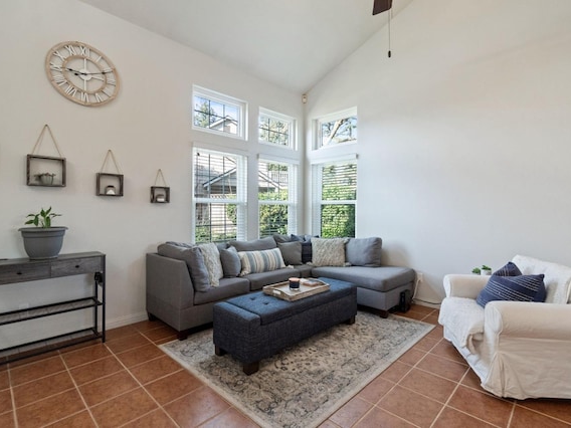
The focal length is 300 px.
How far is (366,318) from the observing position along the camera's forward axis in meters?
3.44

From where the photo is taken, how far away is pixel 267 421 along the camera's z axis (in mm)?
1776

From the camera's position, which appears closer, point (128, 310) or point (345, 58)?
point (128, 310)

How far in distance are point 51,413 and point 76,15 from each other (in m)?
3.37

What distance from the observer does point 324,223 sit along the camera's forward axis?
5.19 m

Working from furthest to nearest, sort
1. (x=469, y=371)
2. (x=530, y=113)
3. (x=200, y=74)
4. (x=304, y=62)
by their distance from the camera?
(x=304, y=62) → (x=200, y=74) → (x=530, y=113) → (x=469, y=371)

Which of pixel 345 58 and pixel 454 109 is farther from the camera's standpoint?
pixel 345 58

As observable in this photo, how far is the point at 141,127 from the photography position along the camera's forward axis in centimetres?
332

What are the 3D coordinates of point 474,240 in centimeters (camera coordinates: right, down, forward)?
(224, 31, 350)

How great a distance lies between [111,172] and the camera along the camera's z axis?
10.2 ft

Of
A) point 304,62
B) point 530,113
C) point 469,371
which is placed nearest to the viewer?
point 469,371

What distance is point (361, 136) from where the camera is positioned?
452 cm

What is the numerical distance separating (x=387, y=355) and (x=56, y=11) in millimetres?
4349

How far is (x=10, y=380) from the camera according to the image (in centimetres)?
219

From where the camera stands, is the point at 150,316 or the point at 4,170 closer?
the point at 4,170

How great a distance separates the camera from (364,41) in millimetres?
4449

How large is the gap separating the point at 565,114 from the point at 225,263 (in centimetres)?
385

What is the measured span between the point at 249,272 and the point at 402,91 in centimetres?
318

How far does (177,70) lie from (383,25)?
2.92m

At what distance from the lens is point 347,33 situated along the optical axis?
4190mm

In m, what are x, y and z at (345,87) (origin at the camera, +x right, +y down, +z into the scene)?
(0.95, -2.00, 4.71)

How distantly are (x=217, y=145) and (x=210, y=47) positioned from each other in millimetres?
1207

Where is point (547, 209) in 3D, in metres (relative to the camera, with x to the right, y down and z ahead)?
(2.68, -0.05, 3.04)
